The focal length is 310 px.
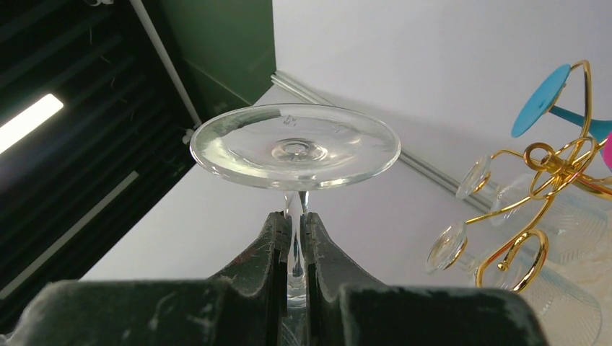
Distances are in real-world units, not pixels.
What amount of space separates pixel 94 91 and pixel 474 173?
2026 mm

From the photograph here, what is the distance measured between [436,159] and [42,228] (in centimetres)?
236.6

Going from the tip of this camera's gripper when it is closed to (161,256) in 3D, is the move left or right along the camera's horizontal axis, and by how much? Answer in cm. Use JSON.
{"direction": "left", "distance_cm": 39.3}

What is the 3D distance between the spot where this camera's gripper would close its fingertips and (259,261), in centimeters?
6.3

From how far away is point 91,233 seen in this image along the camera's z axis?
2.305 meters

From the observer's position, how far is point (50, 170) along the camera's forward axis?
1.806 meters

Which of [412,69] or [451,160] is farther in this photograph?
[451,160]

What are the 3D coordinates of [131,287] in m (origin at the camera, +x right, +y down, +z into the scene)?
(-0.019, 0.012, 0.033)

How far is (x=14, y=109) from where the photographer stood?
145.5 cm

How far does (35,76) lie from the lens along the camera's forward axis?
1443 mm

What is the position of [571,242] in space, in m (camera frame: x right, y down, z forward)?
(0.602, 0.154, 0.700)

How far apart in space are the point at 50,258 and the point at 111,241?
0.422 m

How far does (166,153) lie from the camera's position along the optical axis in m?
2.520

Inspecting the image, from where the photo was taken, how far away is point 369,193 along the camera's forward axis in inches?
36.58

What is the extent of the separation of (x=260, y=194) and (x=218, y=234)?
166 mm

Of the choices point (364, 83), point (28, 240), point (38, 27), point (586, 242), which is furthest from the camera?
point (28, 240)

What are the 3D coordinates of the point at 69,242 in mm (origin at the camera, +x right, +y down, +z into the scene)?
(-1677, 479, 2186)

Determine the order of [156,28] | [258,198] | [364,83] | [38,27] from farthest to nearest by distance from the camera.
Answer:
1. [156,28]
2. [38,27]
3. [258,198]
4. [364,83]

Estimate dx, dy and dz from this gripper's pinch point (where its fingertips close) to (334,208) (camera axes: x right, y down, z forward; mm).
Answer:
(86, 77, 761)

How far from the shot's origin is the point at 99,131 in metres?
1.920

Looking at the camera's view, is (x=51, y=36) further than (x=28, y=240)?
No

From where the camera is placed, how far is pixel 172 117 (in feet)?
7.762

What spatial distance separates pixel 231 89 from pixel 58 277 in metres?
1.929

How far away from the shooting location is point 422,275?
2.760 ft

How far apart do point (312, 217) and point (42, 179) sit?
2.266 metres

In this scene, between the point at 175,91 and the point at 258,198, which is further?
the point at 175,91

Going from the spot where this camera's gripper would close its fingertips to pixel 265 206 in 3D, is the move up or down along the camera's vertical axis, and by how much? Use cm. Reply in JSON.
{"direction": "down", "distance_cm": 7.1}
